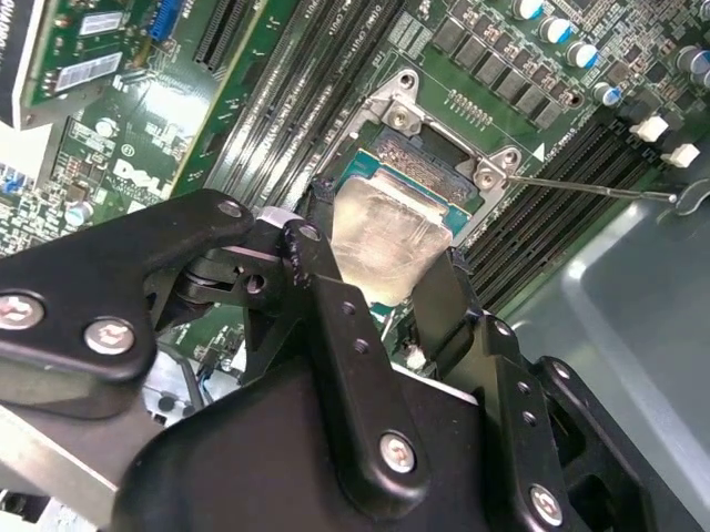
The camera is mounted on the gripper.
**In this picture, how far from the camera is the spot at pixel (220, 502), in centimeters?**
about 5.1 centimeters

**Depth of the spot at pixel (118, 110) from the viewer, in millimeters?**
about 177 millimeters

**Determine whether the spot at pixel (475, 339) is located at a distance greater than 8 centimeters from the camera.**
yes

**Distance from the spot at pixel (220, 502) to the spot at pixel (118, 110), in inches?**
about 6.8 inches

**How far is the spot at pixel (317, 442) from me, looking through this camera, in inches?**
about 2.6 inches

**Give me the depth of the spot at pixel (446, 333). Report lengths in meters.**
about 0.129 meters

